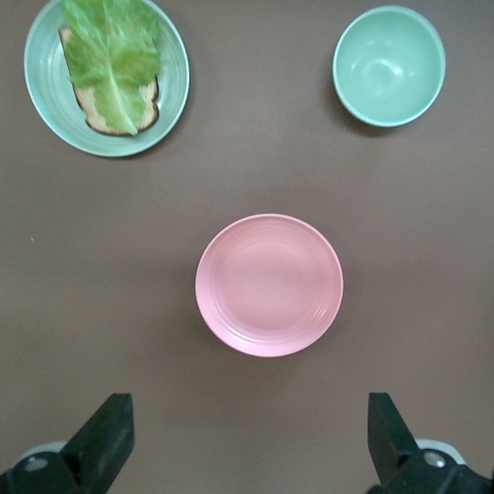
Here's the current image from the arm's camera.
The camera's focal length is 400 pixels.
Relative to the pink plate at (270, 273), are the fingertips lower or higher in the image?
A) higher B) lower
B
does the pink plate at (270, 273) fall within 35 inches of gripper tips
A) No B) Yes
B
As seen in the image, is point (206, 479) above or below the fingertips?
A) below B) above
A
